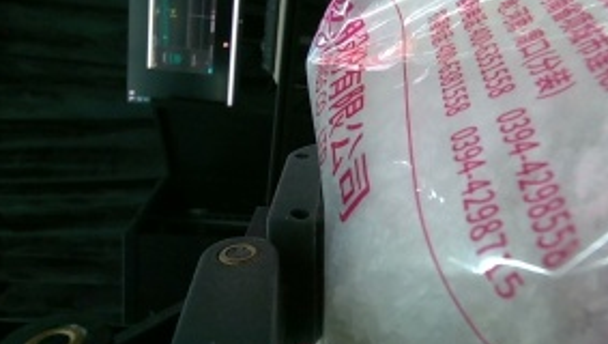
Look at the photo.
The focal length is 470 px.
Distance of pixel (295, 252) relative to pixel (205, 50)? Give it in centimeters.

approx. 162.8 cm

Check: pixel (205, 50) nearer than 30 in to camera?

no

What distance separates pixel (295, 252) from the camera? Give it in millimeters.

approx. 94 mm

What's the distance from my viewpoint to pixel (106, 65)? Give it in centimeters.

approx. 191.4 cm

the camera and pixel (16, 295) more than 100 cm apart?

yes

